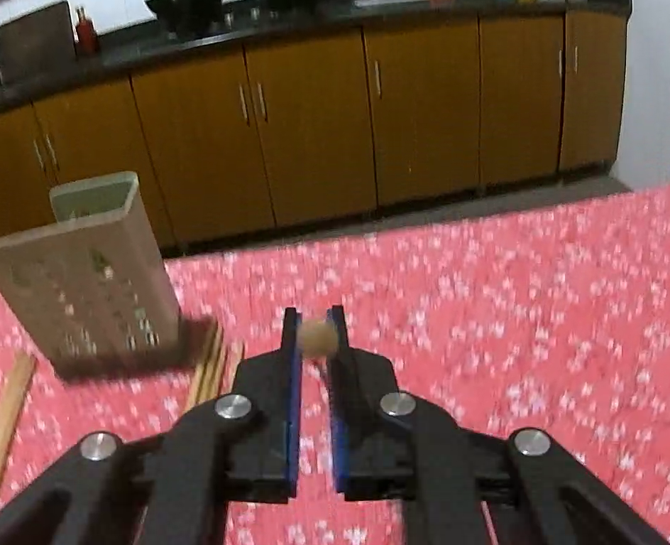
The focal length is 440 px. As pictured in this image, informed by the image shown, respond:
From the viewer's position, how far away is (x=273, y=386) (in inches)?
3.56

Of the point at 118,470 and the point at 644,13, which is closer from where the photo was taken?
the point at 118,470

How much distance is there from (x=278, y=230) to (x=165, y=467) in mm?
1602

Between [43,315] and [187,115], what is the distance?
1.160m

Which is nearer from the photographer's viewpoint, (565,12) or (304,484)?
(304,484)

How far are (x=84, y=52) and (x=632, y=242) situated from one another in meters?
1.992

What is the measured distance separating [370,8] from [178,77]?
698 mm

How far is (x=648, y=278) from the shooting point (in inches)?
13.66

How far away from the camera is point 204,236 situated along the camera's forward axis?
1.558 metres

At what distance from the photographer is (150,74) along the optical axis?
1.174 meters

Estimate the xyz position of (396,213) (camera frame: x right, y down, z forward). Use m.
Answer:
(0.240, -0.227, 1.683)

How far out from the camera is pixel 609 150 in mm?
1633

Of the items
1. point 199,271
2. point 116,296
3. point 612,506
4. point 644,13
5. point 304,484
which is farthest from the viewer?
point 644,13

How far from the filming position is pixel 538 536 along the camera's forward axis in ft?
0.177

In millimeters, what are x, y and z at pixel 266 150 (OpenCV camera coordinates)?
(-228, -404, 1401)

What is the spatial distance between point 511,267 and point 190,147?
121.7 centimetres

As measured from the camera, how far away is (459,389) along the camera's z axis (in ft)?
0.962

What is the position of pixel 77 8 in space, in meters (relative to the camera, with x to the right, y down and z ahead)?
(-1.113, -1.102, 1.382)

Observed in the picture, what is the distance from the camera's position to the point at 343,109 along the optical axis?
1.360 m

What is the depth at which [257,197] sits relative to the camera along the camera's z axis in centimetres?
150.1

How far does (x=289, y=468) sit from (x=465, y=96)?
1.549 m

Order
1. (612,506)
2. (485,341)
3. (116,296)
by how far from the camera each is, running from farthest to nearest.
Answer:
(485,341) → (116,296) → (612,506)

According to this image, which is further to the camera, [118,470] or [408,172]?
[408,172]
